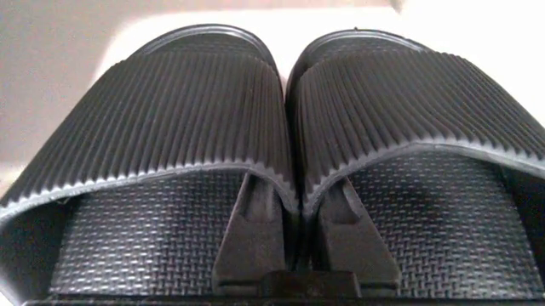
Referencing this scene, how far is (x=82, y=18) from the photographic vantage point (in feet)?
0.83

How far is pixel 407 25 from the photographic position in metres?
0.30

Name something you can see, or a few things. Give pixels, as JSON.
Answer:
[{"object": "black slippers", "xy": [281, 110]}]

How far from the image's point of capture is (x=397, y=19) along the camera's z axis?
0.958 ft

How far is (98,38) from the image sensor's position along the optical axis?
0.26 meters

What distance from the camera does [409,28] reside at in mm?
299

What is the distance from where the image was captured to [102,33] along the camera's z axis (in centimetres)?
26.0

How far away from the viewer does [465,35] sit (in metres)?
0.30
